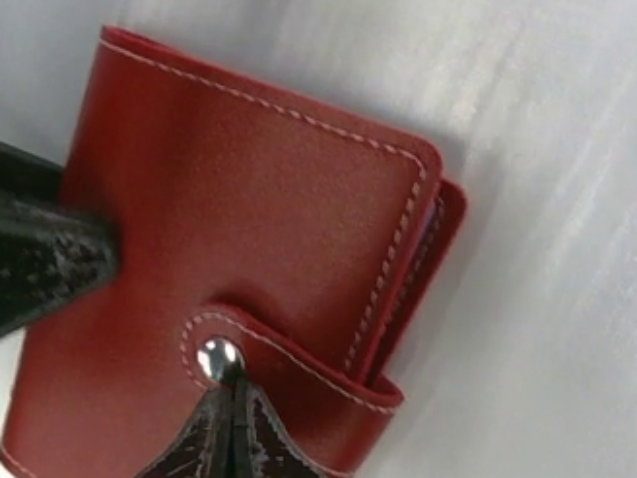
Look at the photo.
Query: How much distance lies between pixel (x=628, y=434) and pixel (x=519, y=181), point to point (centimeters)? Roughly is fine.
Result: 5 cm or so.
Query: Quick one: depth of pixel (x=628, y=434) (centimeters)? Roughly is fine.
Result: 14 cm, roughly.
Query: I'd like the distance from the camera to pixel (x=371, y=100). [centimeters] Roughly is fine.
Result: 15 cm.
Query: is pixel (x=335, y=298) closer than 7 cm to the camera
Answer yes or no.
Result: No
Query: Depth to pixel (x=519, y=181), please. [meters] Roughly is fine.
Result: Estimated at 0.14 m.
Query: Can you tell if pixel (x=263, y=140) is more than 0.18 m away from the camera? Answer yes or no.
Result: No
